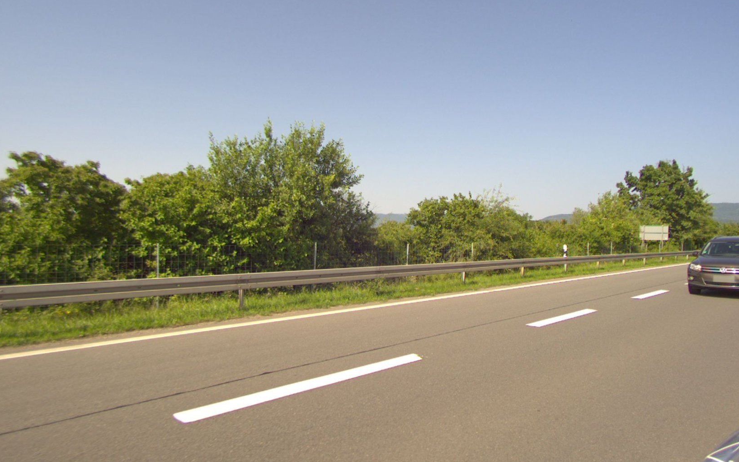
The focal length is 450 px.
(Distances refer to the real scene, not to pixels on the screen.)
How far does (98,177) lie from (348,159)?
704 centimetres

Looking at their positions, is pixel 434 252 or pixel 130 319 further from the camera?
pixel 434 252

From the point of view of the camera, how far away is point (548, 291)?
13.5 meters

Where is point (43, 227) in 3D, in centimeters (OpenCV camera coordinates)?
(-687, -8, 931)

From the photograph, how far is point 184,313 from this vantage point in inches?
338

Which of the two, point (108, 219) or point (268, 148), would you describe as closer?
point (108, 219)

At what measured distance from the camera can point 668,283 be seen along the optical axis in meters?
16.1

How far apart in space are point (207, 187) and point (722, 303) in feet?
43.0

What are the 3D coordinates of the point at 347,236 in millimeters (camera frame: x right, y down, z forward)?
(-838, 198, 17156)

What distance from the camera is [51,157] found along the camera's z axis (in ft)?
32.7

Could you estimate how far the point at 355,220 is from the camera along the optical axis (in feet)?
51.3

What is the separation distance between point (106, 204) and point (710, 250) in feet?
55.2

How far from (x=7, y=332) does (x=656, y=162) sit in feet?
177

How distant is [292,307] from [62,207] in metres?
5.81

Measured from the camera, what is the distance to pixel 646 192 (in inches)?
1771

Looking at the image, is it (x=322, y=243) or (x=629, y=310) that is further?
(x=322, y=243)

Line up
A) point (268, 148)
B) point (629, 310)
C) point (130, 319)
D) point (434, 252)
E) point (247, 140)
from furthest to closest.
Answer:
point (434, 252) → point (247, 140) → point (268, 148) → point (629, 310) → point (130, 319)

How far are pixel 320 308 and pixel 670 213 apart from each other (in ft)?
144

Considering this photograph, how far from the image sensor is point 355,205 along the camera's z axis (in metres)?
16.2

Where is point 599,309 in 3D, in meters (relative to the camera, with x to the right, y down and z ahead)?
(4.98, 1.64, 9.81)

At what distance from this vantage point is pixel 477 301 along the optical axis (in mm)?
11248

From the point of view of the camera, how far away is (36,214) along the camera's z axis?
31.0 feet

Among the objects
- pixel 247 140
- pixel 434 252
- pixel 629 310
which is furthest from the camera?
pixel 434 252
